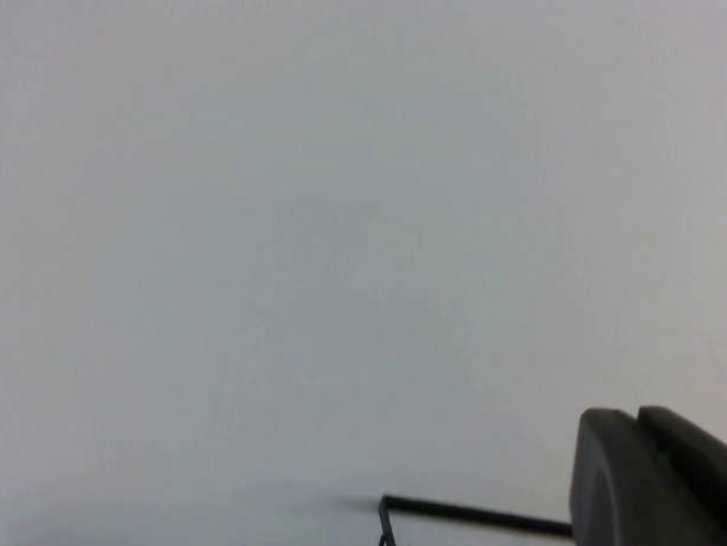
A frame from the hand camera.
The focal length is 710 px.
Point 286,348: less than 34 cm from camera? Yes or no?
no
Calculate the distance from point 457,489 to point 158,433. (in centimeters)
21.3
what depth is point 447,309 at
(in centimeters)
45.1
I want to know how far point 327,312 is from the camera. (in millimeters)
450
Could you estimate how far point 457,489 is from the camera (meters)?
0.509
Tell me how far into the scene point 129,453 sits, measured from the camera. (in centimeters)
49.9
